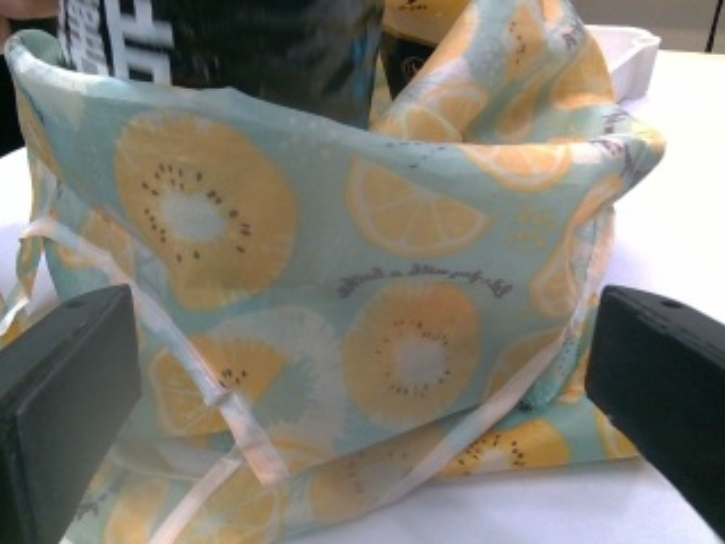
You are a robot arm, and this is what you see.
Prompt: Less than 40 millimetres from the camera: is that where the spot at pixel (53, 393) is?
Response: No.

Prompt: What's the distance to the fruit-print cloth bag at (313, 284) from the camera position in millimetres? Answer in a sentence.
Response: I'd say 131 millimetres.

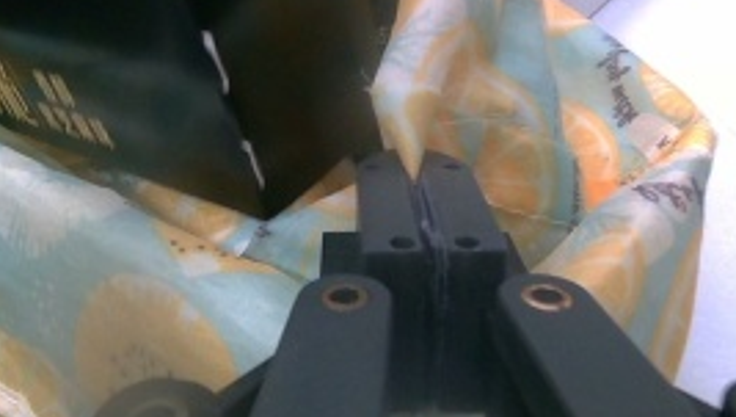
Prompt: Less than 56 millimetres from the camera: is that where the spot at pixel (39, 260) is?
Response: No.

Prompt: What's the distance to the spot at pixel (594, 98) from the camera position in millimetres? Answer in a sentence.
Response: I'd say 155 millimetres.

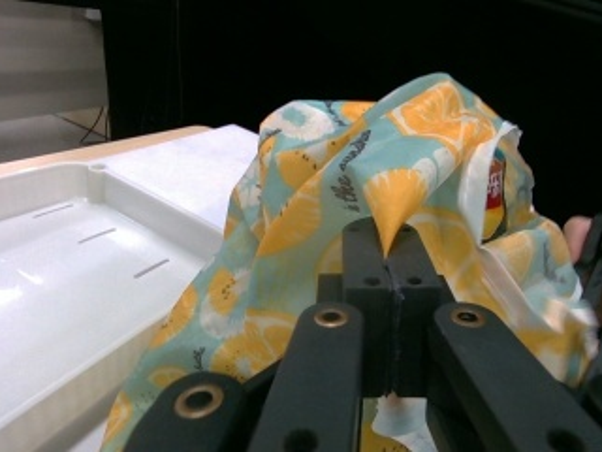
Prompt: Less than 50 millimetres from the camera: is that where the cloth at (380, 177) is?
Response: No.

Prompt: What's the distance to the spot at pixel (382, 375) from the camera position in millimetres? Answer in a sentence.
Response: I'd say 81 millimetres.

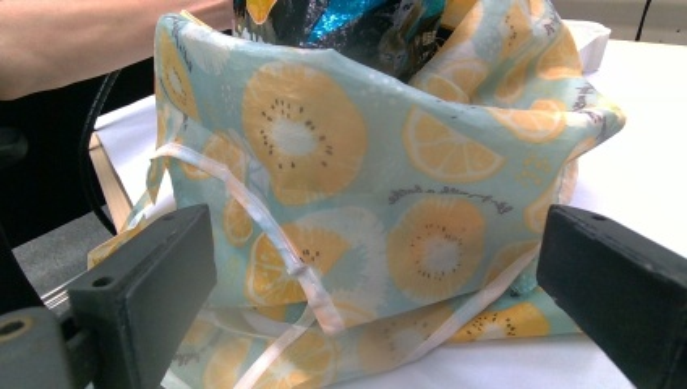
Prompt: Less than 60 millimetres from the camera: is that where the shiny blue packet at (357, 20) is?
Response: No.

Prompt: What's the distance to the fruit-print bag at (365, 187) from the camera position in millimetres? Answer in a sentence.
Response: I'd say 124 millimetres.

